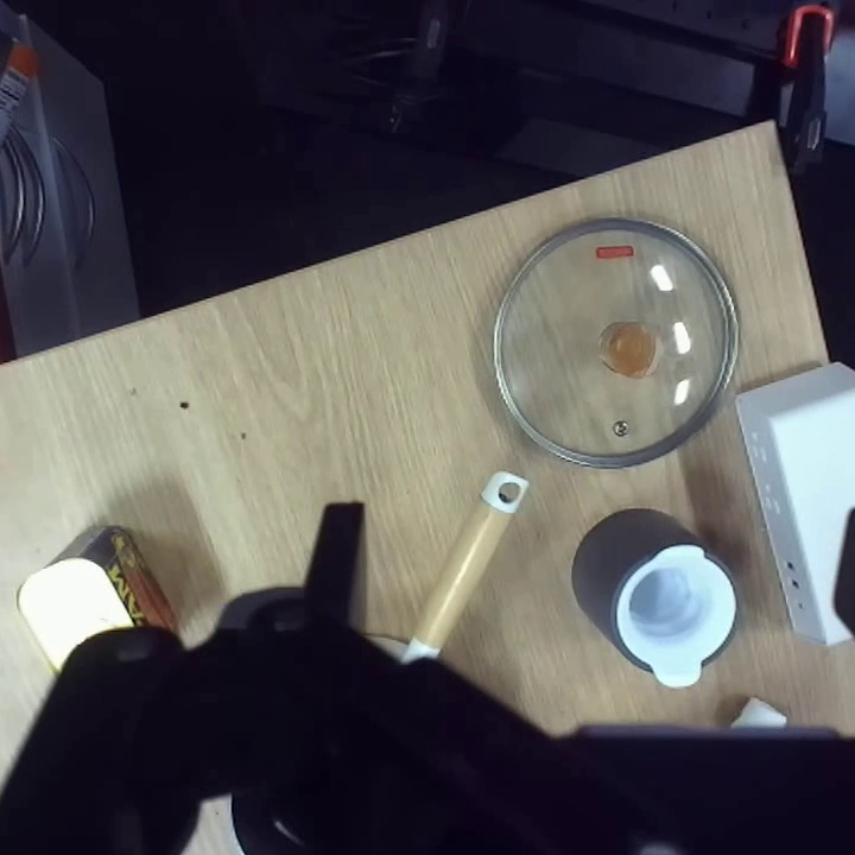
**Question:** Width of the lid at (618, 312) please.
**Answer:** I'd put it at 17 centimeters.

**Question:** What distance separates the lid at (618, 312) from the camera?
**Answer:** 61 centimeters from the camera.

